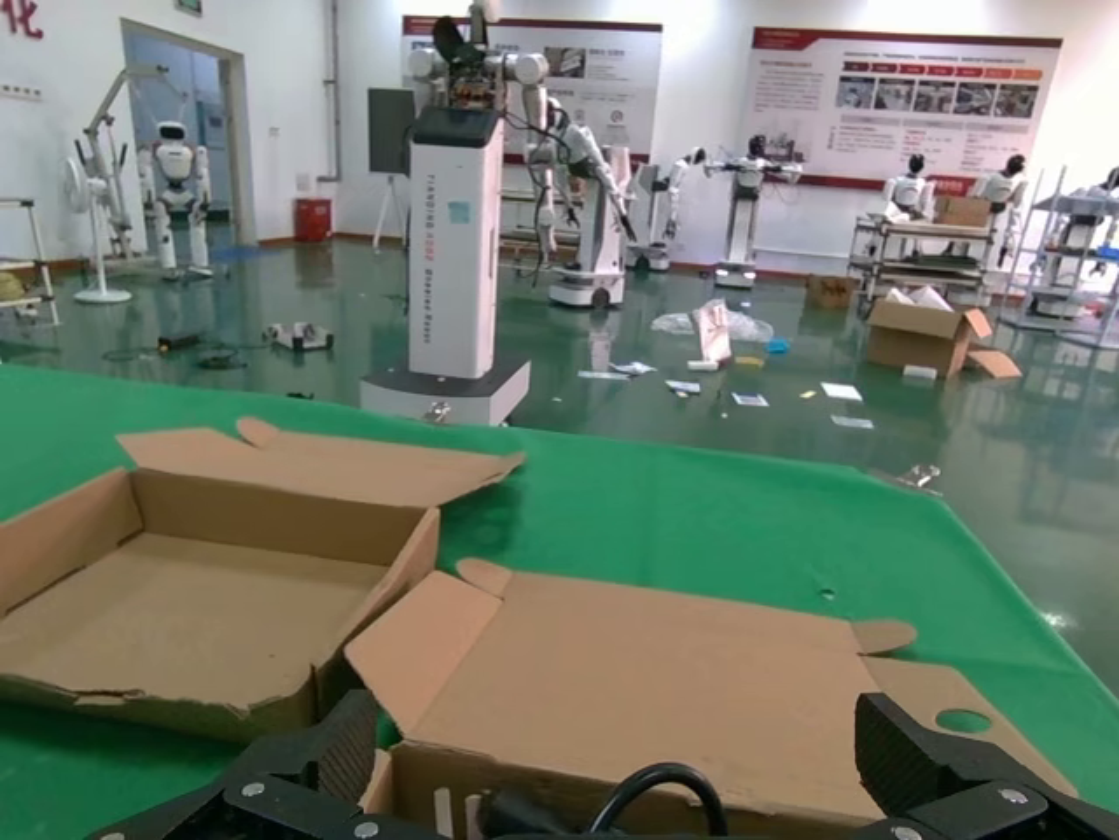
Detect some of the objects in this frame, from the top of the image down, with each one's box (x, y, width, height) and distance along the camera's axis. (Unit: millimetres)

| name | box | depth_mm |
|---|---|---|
| white humanoid robot | [360, 2, 194, 423] | 2690 |
| wall poster board | [402, 16, 261, 145] | 6424 |
| wall poster board | [747, 28, 314, 166] | 6183 |
| white humanoid robot | [549, 100, 86, 208] | 5660 |
| white humanoid robot | [138, 121, 75, 157] | 5591 |
| white humanoid robot | [705, 135, 98, 154] | 6579 |
| white humanoid robot | [626, 147, 80, 124] | 6683 |
| white humanoid robot | [867, 154, 68, 105] | 5631 |
| white humanoid robot | [970, 154, 58, 116] | 5259 |
| white standing fan | [63, 159, 70, 145] | 4915 |
| white humanoid robot | [1030, 166, 89, 152] | 4980 |
| red box | [294, 198, 38, 44] | 6949 |
| metal cart | [0, 198, 59, 129] | 4235 |
| metal cart | [848, 215, 145, 93] | 5536 |
| open brown cardboard box | [867, 299, 154, 79] | 4526 |
| white plastic bag | [650, 312, 125, 31] | 5043 |
| open brown cardboard box | [0, 420, 523, 320] | 471 |
| open brown cardboard box | [346, 560, 726, 278] | 348 |

